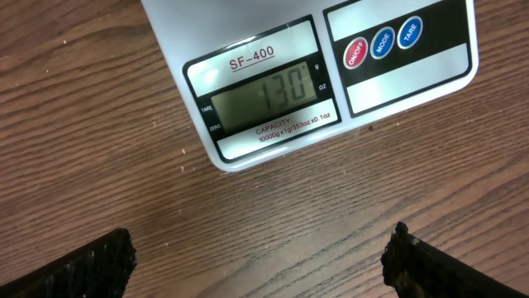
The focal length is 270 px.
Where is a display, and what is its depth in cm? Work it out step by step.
Pixel: (256, 102)
Endpoints: (218, 116), (311, 80)
Size in the image = sqrt((311 - 218)^2 + (116 - 80)^2) = 100 px
Physical size: about 5.1 cm
Distance = focal length * physical size / size in the image = 270 * 5.1 / 100 = 13.8 cm
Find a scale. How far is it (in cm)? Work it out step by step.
Pixel: (294, 69)
Endpoints: (177, 85), (464, 85)
Size in the image = 464 - 177 = 287 px
Physical size: about 15.2 cm
Distance = focal length * physical size / size in the image = 270 * 15.2 / 287 = 14.3 cm
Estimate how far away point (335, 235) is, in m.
0.173
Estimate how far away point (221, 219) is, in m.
0.169
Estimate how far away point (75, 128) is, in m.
0.156
